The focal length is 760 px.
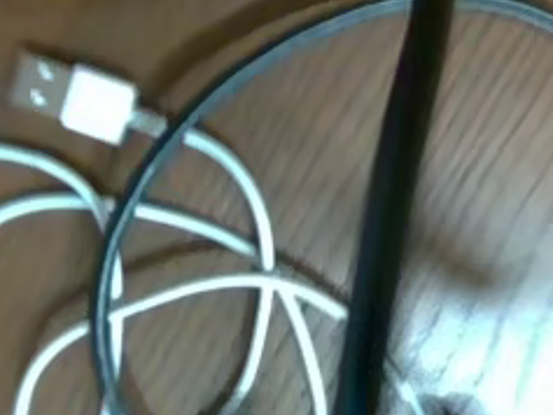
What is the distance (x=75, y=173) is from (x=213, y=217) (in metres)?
0.033

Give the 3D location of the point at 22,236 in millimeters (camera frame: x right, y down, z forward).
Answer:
(-60, 7, 182)

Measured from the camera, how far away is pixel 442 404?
0.649ft

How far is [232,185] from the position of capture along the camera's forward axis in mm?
181

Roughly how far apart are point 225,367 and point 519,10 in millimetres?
112

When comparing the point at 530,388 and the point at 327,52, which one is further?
the point at 530,388

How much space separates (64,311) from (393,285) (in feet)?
0.264

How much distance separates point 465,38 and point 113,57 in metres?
0.081

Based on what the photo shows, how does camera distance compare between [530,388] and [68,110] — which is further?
[530,388]

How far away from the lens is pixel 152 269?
0.607 ft

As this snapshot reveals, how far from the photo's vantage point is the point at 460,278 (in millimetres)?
189

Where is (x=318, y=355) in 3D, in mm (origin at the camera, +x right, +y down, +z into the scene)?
(11, 37, 192)

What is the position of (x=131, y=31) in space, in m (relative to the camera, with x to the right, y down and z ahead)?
(-0.032, -0.040, 0.171)

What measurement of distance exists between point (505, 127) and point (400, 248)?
39 mm

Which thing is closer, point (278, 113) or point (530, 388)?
point (278, 113)

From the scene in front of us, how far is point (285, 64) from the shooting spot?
17.4cm

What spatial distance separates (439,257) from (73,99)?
0.095m

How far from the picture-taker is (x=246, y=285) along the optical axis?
0.603ft

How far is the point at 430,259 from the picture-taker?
0.188 metres

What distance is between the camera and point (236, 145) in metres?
0.179

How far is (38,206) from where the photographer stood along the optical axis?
17.9 centimetres
